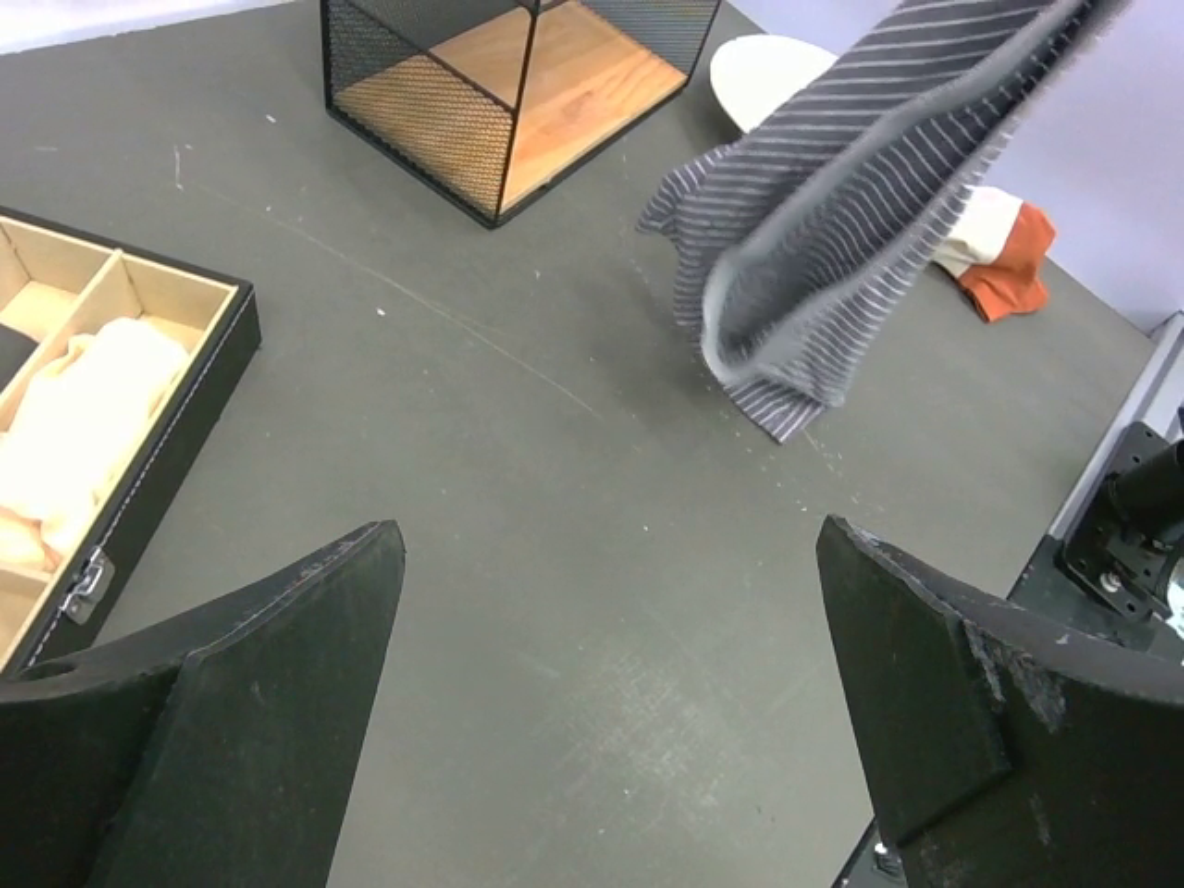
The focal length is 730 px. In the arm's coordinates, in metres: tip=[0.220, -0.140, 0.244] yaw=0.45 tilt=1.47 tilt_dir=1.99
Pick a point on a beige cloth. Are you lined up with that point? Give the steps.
Beige cloth: pixel (80, 420)
Where the gripper would land if lowered straight down: (480, 754)
Gap right in the picture ≈ -0.193 m
Gap up in the picture ≈ 0.112 m
Picture right, in the arm's axes = (cos(yaw), sin(yaw)) = (cos(0.45), sin(0.45)) = (0.900, 0.435)
Picture up, in the arm's axes = (-sin(yaw), cos(yaw)) = (-0.435, 0.900)
Move = gap right · picture right + gap up · picture up = -0.193 · (0.900, 0.435) + 0.112 · (-0.435, 0.900) = (-0.222, 0.017) m
Goal = tip + move = (0.220, -0.140) + (-0.222, 0.017) = (-0.002, -0.123) m
Distance to move = √((-0.222)² + 0.017²) = 0.223 m
Lined up (within 0.02 m)? 0.223 ≥ 0.02, so no
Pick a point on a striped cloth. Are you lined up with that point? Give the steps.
Striped cloth: pixel (807, 222)
Where the gripper would land if lowered straight down: (480, 754)
Gap right in the picture ≈ 0.115 m
Gap up in the picture ≈ 0.212 m
Picture right, in the arm's axes = (cos(yaw), sin(yaw)) = (cos(0.45), sin(0.45)) = (0.900, 0.435)
Picture up, in the arm's axes = (-sin(yaw), cos(yaw)) = (-0.435, 0.900)
Move = gap right · picture right + gap up · picture up = 0.115 · (0.900, 0.435) + 0.212 · (-0.435, 0.900) = (0.011, 0.241) m
Goal = tip + move = (0.220, -0.140) + (0.011, 0.241) = (0.231, 0.101) m
Distance to move = √(0.011² + 0.241²) = 0.241 m
Lined up (within 0.02 m)? 0.241 ≥ 0.02, so no
